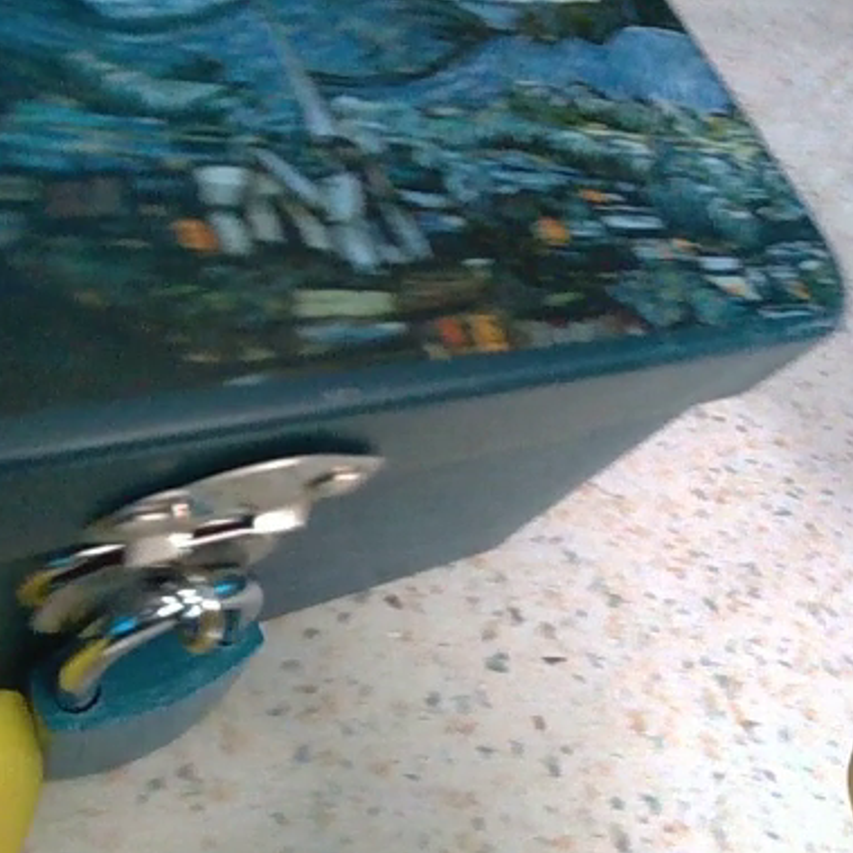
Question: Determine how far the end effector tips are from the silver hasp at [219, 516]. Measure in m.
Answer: 0.041

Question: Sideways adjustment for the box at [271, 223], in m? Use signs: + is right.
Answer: -0.013

